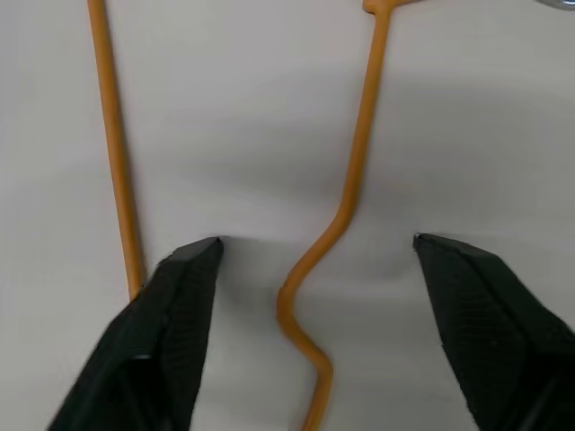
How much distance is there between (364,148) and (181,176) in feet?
0.176

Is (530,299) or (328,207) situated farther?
(328,207)

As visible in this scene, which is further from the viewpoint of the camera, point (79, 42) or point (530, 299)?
point (79, 42)

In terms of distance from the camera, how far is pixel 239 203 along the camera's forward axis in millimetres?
103

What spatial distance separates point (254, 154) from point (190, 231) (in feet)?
0.097

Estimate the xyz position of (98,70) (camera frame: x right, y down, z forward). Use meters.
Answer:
(-0.055, -0.043, 0.104)

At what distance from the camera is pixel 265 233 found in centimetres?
10.3

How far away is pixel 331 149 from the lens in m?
0.102

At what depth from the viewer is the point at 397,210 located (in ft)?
0.340

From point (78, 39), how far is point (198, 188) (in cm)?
5.9

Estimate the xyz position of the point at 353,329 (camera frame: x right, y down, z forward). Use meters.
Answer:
(0.020, 0.033, 0.103)

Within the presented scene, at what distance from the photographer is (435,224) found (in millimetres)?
104

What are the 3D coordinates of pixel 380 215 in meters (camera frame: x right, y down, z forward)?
(0.028, 0.000, 0.103)

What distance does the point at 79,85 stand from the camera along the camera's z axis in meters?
0.106

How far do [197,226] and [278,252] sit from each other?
25 millimetres

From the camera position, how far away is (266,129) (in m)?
0.103

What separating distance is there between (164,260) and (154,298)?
13 mm

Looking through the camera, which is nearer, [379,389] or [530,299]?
[530,299]

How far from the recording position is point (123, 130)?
10.5cm

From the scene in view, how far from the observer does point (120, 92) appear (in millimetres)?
104
